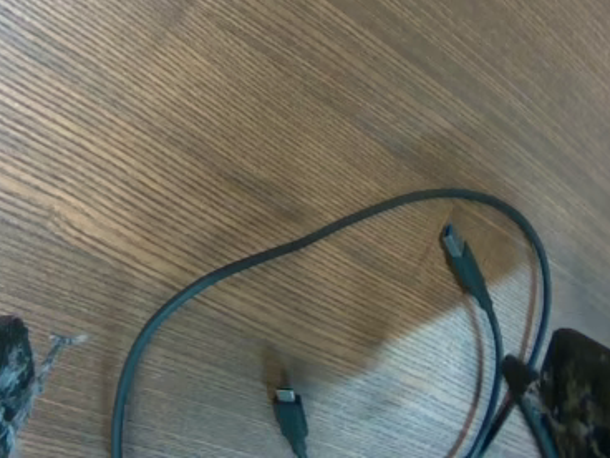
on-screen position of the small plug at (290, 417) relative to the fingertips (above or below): below
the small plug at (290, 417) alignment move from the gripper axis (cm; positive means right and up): [-0.1, -14.0]
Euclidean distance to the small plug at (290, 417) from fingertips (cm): 17.1
